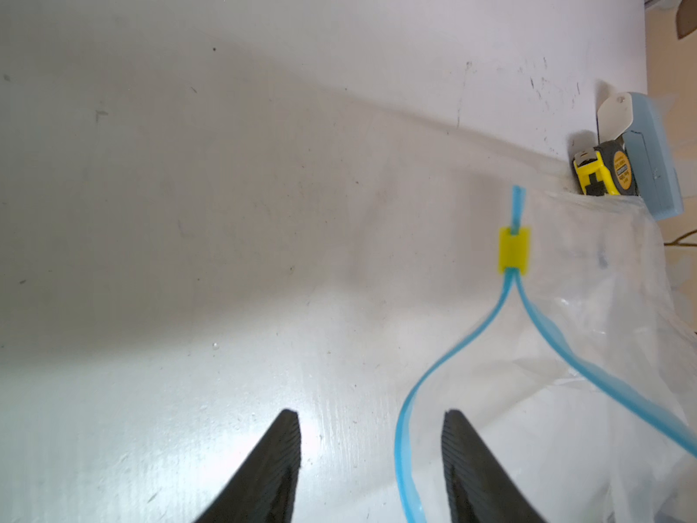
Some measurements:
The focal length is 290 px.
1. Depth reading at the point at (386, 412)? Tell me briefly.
Roughly 20.2 cm.
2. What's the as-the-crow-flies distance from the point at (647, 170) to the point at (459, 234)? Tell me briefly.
It comes to 27.9 cm.
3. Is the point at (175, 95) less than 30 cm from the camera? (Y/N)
Y
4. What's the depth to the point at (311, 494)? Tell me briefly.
About 17.8 cm from the camera.
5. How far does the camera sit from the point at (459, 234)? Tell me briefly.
Somewhere near 23.5 cm.
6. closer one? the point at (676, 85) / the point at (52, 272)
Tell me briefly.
Pretty sure it's the point at (52, 272).
